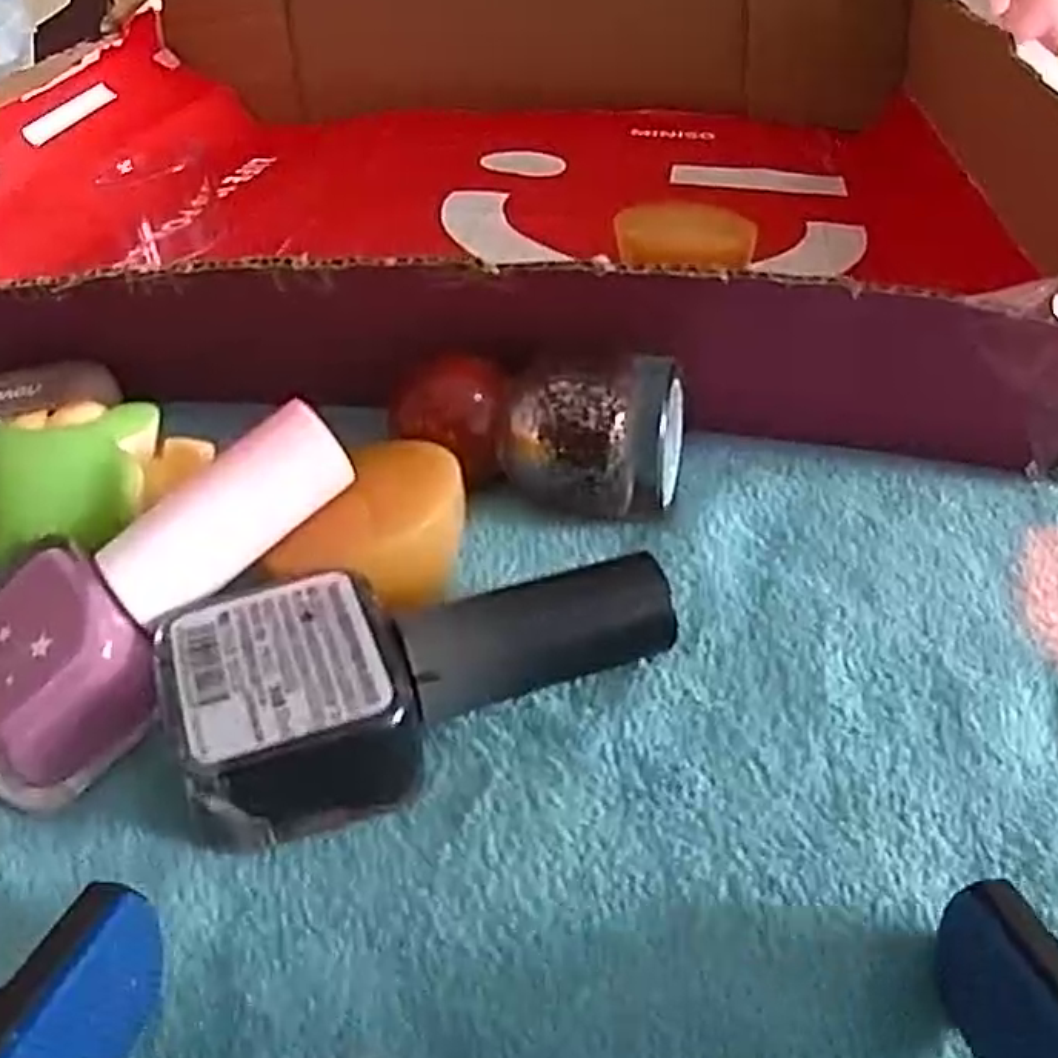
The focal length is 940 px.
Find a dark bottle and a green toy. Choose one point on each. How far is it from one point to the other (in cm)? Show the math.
Dark bottle: pixel (299, 694), depth ≈ 12.2 cm
Green toy: pixel (43, 479), depth ≈ 14.2 cm
Gap across the image ≈ 6.2 cm
Depth gap = 14.2 − 12.2 = 2.0 cm
Straight-line distance = √(gap across the image² + depth gap²) = √(6.2² + 2.0²) = 6.5 cm
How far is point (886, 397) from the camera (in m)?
0.175
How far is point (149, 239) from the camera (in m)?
0.294
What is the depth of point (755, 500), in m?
0.179
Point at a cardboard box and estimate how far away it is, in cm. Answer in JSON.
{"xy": [522, 89], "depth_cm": 37.5}
